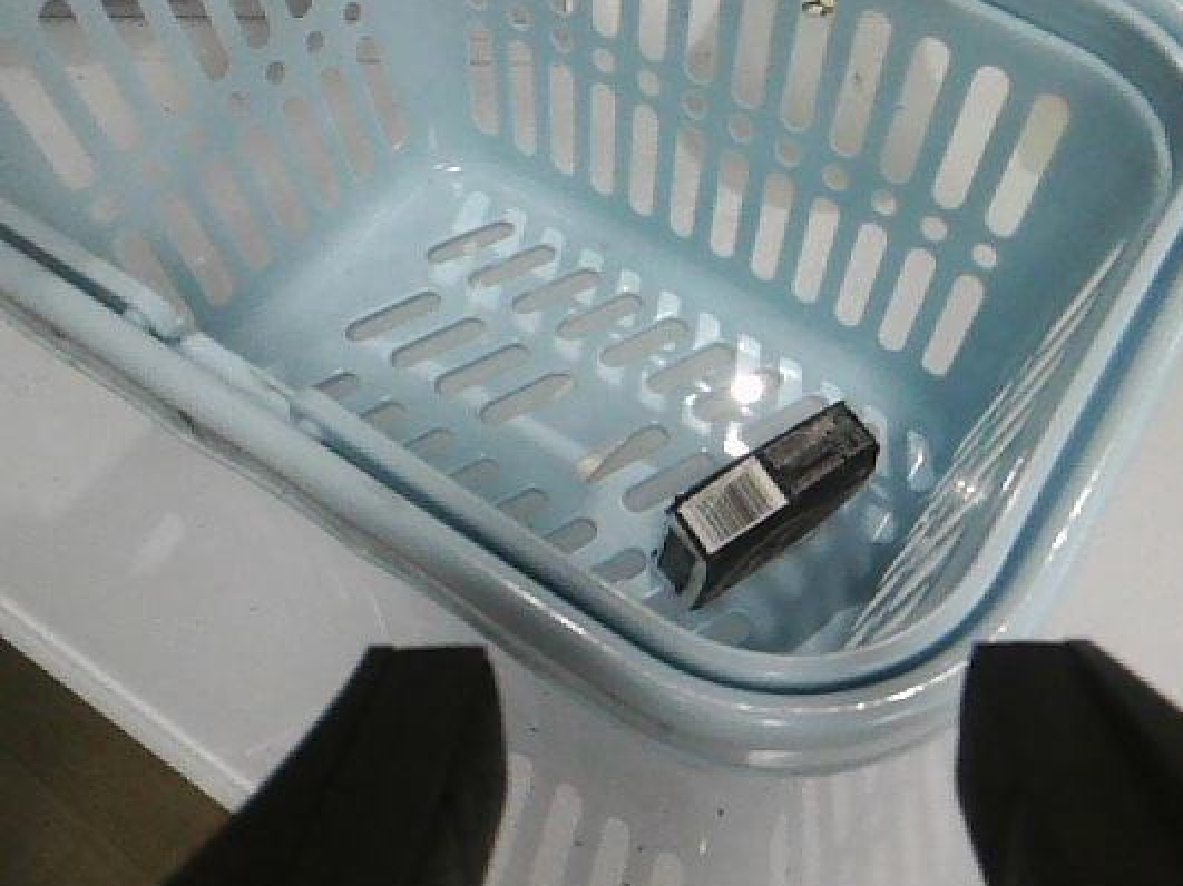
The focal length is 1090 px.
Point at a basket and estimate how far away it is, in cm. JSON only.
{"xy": [486, 223], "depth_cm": 45.9}
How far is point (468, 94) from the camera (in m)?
0.44
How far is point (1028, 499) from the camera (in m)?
0.21
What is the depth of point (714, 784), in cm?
35.9
